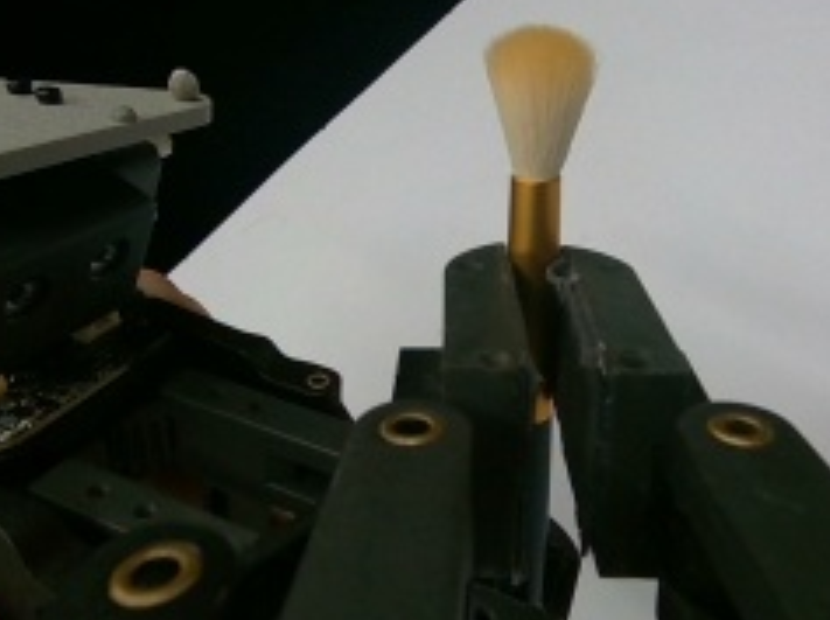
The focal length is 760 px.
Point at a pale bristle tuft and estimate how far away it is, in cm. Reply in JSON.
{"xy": [537, 57], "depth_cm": 10.6}
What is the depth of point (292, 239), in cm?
45.6
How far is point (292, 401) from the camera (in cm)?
16.7
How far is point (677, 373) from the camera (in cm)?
7.7
